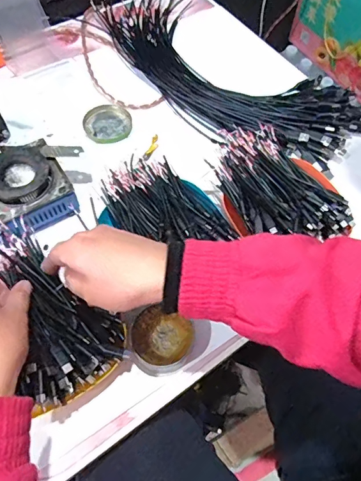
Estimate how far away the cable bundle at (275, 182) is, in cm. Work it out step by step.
Endpoints: (225, 131), (333, 237)
Actual size ≈ 17.6 cm
Size in pixels = √((333 − 225)² + (237 − 131)²) = 151 px
Focal length ≈ 410 px
Distance = focal length × actual size / size in pixels = 410 × 17.6 / 151 = 47.8 cm
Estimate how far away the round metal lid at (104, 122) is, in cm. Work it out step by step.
Endpoints: (82, 124), (132, 124)
Actual size ≈ 7.0 cm
Size in pixels = 132 − 82 = 50 px
Distance = focal length × actual size / size in pixels = 410 × 7.0 / 50 = 57.4 cm
